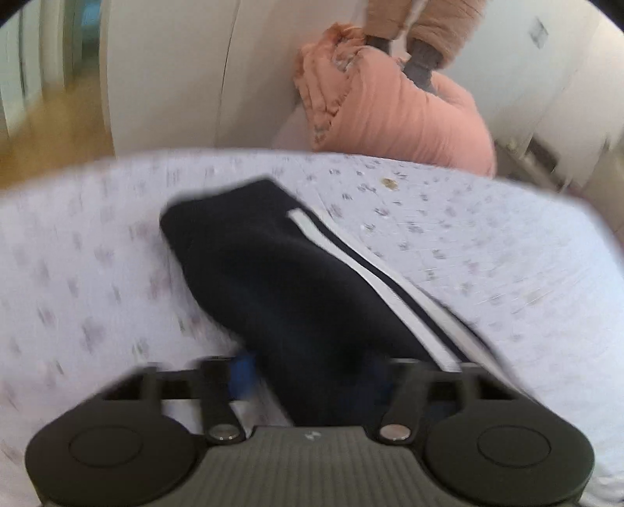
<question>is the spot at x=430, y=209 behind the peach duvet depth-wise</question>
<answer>no</answer>
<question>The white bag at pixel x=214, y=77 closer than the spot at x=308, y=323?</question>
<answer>no white bag visible</answer>
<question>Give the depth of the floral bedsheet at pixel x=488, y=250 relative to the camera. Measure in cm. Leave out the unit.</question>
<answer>25.0</answer>
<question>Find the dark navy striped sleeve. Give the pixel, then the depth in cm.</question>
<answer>x=295, y=280, 13.8 centimetres</answer>
